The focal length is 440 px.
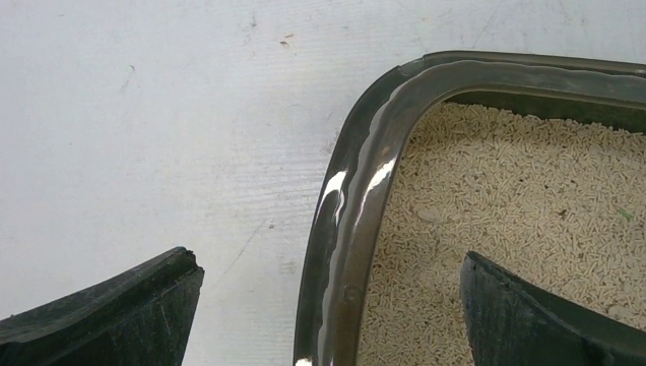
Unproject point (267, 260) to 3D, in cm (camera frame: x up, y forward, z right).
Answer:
(-5.4, 30.5, -3.8)

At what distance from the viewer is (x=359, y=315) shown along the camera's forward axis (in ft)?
0.610

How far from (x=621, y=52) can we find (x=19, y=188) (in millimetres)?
439

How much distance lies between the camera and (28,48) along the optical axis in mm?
351

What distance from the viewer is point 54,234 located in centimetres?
33.3

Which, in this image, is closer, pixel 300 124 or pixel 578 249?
pixel 578 249

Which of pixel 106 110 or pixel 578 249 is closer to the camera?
pixel 578 249

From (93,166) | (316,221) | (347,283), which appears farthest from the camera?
(93,166)

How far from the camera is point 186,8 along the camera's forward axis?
333 mm

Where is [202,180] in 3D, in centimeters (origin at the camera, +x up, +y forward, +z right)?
(0.1, 31.8, -8.6)

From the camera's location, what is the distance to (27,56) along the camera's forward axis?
35.0 centimetres

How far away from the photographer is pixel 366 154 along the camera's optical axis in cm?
18.9

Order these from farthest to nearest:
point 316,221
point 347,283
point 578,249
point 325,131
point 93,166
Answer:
1. point 93,166
2. point 325,131
3. point 578,249
4. point 316,221
5. point 347,283

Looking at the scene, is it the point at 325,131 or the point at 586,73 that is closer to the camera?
the point at 586,73

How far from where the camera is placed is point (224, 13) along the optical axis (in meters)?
0.328

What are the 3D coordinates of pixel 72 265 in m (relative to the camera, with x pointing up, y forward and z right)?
(-0.062, 0.328, -0.185)

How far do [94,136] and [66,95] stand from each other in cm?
4.1

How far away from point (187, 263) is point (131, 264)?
0.684 feet

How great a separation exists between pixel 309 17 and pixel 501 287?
26.0 centimetres

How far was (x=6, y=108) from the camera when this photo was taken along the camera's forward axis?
34.9 centimetres

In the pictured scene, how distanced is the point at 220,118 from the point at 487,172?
0.186m

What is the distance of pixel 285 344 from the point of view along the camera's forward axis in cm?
29.8

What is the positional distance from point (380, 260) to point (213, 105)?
0.162m
